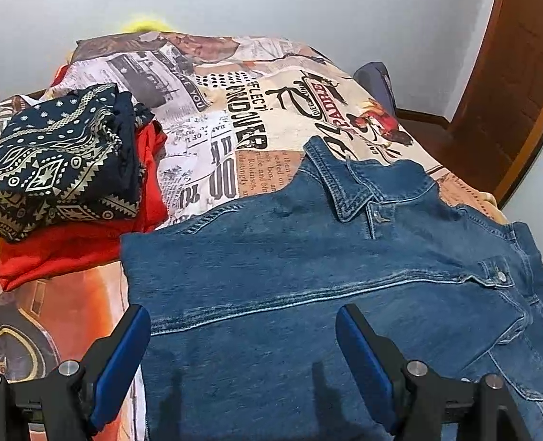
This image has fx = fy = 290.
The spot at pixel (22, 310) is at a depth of 8.1 inches.
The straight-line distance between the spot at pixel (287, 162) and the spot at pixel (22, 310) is 13.5 inches.
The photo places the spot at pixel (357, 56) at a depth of 57.1 inches.
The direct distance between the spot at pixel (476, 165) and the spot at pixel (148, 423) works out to 88.3 inches.
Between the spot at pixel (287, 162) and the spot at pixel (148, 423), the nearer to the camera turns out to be the spot at pixel (148, 423).
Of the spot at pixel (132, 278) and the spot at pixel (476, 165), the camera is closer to the spot at pixel (132, 278).
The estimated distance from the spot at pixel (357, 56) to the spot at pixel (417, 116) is 28.4 inches.
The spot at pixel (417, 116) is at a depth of 73.6 inches.
